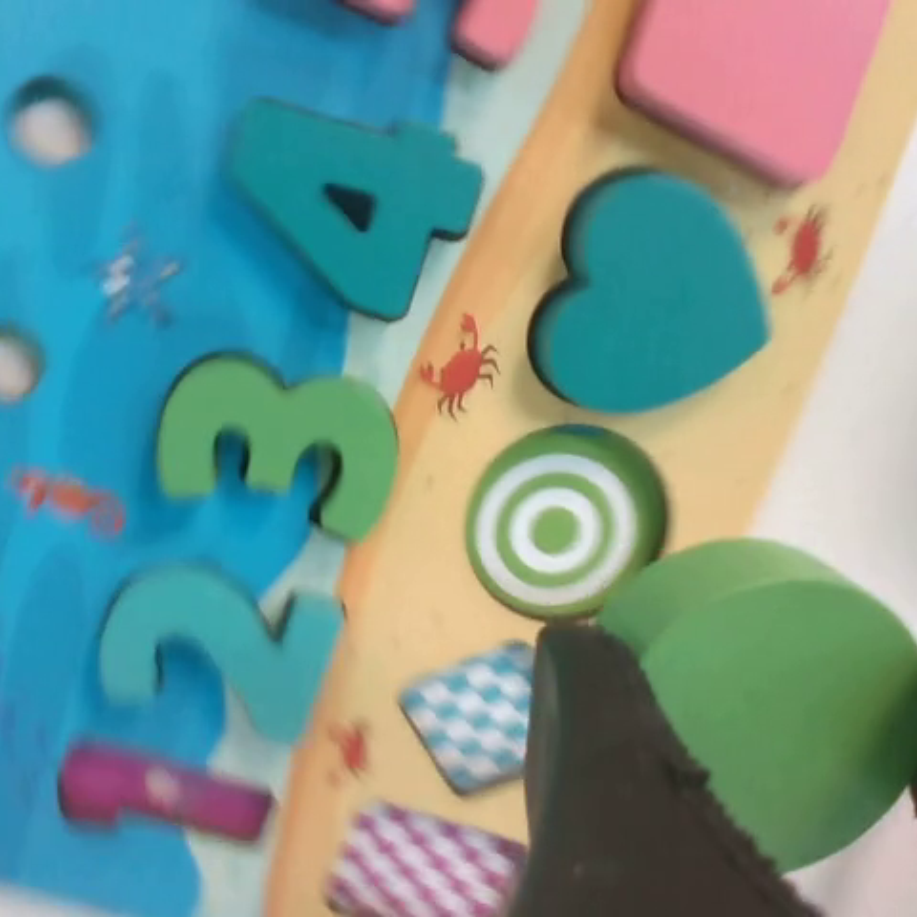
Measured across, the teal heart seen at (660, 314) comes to 31 millimeters.
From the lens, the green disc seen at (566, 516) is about 192 millimeters away.
